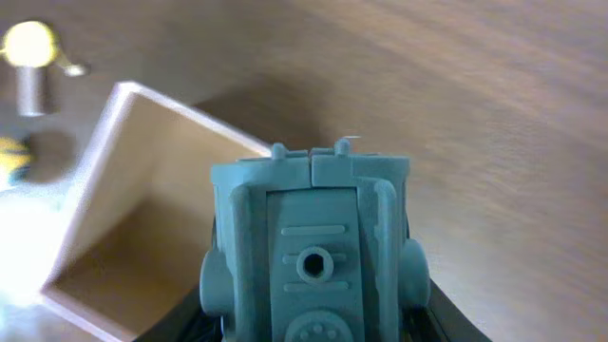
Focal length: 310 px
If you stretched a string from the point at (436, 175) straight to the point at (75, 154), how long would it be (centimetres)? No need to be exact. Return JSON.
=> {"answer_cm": 40}
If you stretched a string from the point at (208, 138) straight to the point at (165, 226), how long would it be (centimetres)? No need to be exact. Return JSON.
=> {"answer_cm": 11}
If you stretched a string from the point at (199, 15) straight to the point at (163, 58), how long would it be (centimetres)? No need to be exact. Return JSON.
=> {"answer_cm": 6}
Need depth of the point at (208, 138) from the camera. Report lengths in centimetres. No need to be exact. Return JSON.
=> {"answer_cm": 33}
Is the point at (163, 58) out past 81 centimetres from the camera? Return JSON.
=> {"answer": false}
